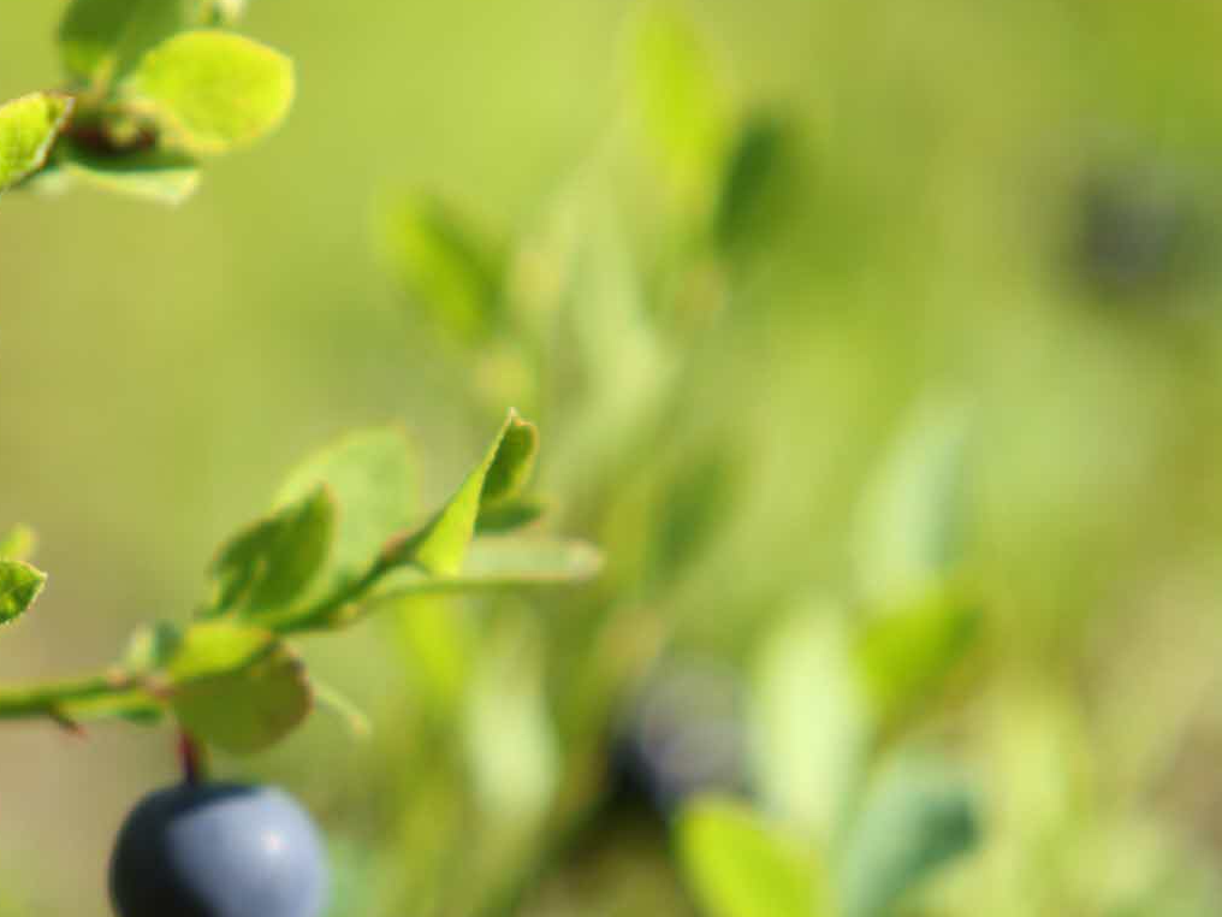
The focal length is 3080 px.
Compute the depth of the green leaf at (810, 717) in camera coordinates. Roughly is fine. Maybe 15 centimeters.
